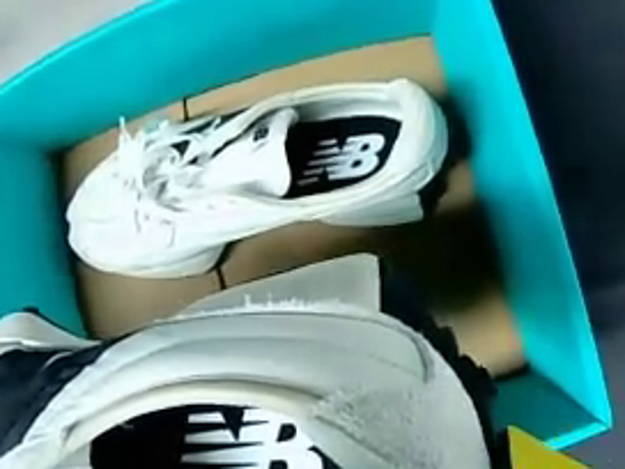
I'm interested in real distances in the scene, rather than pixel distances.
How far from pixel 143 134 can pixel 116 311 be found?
0.168 m

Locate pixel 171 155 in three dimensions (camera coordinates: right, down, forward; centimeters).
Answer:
(-9.3, -4.9, 29.9)

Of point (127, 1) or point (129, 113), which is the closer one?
point (129, 113)

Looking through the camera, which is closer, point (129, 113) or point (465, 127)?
point (465, 127)

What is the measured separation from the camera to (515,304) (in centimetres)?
32.5

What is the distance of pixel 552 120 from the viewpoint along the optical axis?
1.129ft

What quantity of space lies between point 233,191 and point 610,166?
0.960ft

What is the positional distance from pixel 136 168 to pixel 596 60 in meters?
0.366

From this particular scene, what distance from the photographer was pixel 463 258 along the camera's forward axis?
0.347 metres

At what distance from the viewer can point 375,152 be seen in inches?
12.41

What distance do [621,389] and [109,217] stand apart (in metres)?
0.418

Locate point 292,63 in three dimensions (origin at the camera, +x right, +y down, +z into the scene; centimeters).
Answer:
(-2.2, -13.4, 37.2)

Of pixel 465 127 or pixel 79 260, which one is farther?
pixel 79 260

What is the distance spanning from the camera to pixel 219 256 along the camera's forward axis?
1.242 ft

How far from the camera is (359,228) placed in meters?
0.360

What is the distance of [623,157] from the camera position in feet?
1.091

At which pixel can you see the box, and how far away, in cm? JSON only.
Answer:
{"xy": [527, 242], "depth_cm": 25.6}

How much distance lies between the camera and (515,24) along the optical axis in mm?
353
